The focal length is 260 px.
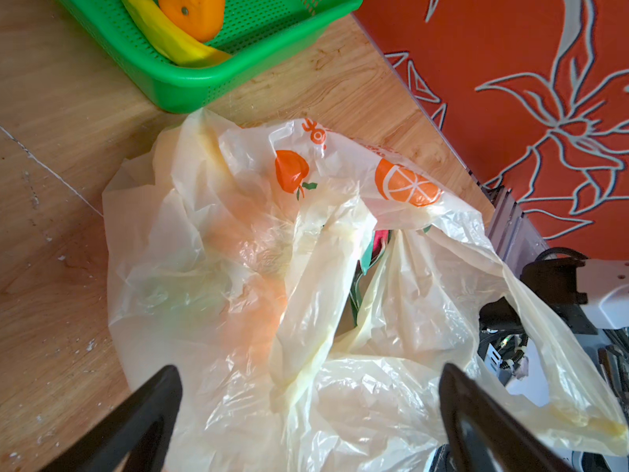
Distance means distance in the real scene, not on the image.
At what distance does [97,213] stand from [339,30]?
19.35 inches

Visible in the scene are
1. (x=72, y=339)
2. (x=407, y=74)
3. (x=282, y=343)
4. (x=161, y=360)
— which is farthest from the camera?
(x=407, y=74)

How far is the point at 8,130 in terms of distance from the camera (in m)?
0.229

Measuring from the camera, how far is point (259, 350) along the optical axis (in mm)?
187

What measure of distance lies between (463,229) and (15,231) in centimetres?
38.7

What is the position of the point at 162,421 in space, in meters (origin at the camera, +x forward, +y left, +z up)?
(0.086, 0.049, -0.056)

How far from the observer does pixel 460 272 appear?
0.927 ft

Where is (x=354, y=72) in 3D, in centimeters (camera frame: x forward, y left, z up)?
(47.7, -7.2, 28.0)

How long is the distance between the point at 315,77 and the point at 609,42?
1.494 feet

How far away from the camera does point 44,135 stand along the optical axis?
0.789ft

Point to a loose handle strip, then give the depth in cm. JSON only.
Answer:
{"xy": [317, 286], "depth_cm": 14.4}

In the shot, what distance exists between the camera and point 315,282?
0.146m

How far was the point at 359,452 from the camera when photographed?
0.639ft

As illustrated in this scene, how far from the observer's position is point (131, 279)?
6.86 inches

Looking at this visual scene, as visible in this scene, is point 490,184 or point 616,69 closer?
point 616,69

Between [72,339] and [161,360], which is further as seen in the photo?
[72,339]

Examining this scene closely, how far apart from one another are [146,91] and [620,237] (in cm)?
86.0

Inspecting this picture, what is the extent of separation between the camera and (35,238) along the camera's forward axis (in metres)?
0.221
